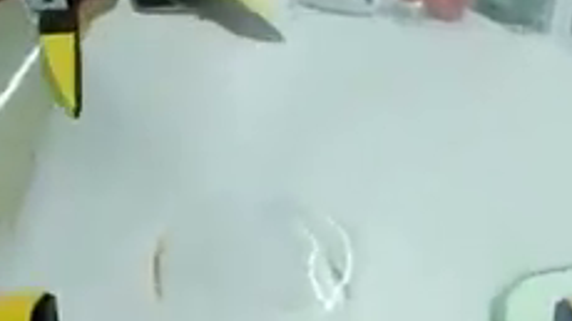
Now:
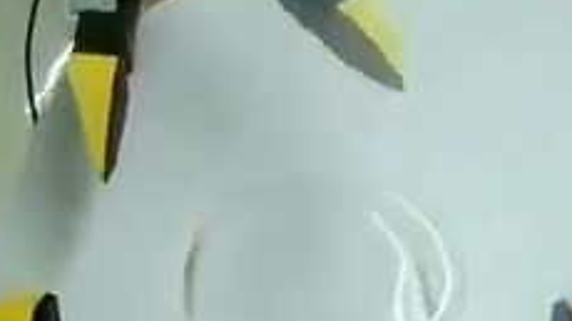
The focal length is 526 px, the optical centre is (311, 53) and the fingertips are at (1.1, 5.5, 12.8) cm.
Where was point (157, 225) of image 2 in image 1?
[127, 235]
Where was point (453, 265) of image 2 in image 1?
[355, 248]
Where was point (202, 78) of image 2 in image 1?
[145, 115]
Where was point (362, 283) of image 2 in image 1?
[289, 264]
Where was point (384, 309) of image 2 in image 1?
[304, 281]
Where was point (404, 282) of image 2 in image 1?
[316, 260]
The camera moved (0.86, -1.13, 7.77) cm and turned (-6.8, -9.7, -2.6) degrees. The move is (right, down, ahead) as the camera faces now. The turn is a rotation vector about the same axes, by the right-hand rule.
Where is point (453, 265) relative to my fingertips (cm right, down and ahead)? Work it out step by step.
Match in image 1: (355, 248)
Lens distortion: large, but it mostly cancels out here
Without the rotation = (355, 248) rotated by (6.8, 9.7, 2.6) degrees = (436, 188)
Parallax in y = 188 − 265 = -77 px
Pixels from centre = 188 − 53 = 135 px
Depth = (focal length × move down − pixels from centre × move ahead) ÷ parallax = (526 × (-1.13) − 135 × 7.77) ÷ (-77) = (-594.38 − 1048.95) ÷ (-77) = -1643.33 ÷ (-77) = 21.3 cm
Right of the camera ≈ 6.3 cm
Down from the camera ≈ 9.3 cm
From the fingertips = (right, down, depth) − fingertips = (6.3, 9.3, 21.3) − (1.1, 5.5, 12.8) = (5.2, 3.8, 8.5) cm
Would the fingertips close on that exact spot? no
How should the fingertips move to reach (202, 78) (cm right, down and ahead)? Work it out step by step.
Match in image 1: (145, 115)
Lens distortion: too large to triangulate
Depth ≈ 32.1 cm
Right of the camera = (x − centre x) × depth ÷ focal length = (202 − 311) × 32.1 ÷ 526 = -6.7 cm
Down from the camera = (y − centre y) × depth ÷ focal length = (78 − 53) × 32.1 ÷ 526 = 1.5 cm
From the fingertips = (right, down, depth) − fingertips = (-6.7, 1.5, 32.1) − (1.1, 5.5, 12.8) = (-7.8, -4.0, 19.3) cm
Would the fingertips close on that exact spot? no
